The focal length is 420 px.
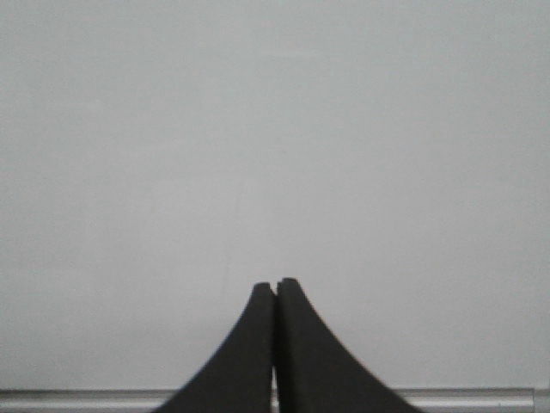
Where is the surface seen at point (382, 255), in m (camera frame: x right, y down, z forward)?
(0.077, 0.043, 0.310)

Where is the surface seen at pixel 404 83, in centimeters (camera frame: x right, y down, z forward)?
(8.3, -7.5, 27.8)

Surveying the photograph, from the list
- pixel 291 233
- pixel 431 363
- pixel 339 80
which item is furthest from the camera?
pixel 431 363

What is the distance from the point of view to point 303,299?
0.099 meters

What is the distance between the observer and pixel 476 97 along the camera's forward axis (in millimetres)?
281

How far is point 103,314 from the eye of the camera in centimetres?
31.1

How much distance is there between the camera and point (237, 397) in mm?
64

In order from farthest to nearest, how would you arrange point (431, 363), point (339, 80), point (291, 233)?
point (431, 363) → point (291, 233) → point (339, 80)

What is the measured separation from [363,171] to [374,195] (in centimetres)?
1.9

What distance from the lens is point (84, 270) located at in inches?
11.84

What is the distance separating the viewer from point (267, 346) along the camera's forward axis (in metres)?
0.082

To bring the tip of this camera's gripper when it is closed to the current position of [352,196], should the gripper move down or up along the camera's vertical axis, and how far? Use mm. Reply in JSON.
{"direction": "up", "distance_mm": 32}

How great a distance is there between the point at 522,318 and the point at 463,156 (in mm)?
142

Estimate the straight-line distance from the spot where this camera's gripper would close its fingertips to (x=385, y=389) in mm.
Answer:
54

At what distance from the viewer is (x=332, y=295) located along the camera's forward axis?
321 mm

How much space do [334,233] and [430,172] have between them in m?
0.078

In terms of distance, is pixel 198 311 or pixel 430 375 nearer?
pixel 198 311

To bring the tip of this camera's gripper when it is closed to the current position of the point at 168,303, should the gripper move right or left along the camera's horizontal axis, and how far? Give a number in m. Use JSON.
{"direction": "left", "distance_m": 0.082}

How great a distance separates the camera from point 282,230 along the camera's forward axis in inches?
11.81

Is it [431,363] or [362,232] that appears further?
[431,363]

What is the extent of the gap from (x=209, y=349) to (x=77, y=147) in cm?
17.4

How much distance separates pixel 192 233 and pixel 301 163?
91mm

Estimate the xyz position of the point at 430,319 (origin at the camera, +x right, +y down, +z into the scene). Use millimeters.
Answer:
(118, 95, 328)

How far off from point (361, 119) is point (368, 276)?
0.117 metres

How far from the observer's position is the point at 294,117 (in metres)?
0.280

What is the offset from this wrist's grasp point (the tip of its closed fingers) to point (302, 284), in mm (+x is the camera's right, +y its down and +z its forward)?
(17, 33, 199)

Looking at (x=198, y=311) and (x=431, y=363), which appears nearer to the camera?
(x=198, y=311)
